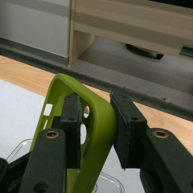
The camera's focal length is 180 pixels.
Taking depth into account, what's the distance between the spot at pixel x=63, y=70 and the spot at pixel x=191, y=104? Use a full sentence. The spot at pixel x=63, y=70 and the spot at pixel x=191, y=104 are 1.06 meters apart.
Compare the spot at pixel x=191, y=104 with the spot at pixel x=93, y=51: which one is closer to the camera? Use a full sentence. The spot at pixel x=191, y=104 and the spot at pixel x=93, y=51 differ in depth, and the closer of them is the spot at pixel x=191, y=104.
Estimate how far from the lens the spot at pixel x=9, y=95 is. Use a full sentence. The distance from the camera to the spot at pixel x=9, y=95 is 0.30 meters.
Checking: how far is the spot at pixel x=67, y=28 from my camera right now? Use a full sentence. From where the picture was taken, the spot at pixel x=67, y=28 is about 1.33 meters away.
Estimate how far the spot at pixel x=67, y=28 lies from the spot at pixel x=72, y=61 in the physical scene. Use a full sentence. Measured point to point, the spot at pixel x=72, y=61 and the spot at pixel x=67, y=28 are 0.30 meters apart.
How far is it from the spot at pixel x=92, y=19 over to the spot at pixel x=9, y=95? Use a full sentence. The 3D distance between the spot at pixel x=92, y=19 and the spot at pixel x=9, y=95 comes to 1.12 meters.
Next: depth of the spot at pixel x=63, y=70 minus depth of the spot at pixel x=92, y=19. Use a full sentence. The camera's distance to the spot at pixel x=63, y=70 is greater than its distance to the spot at pixel x=92, y=19 by 0.24 meters.
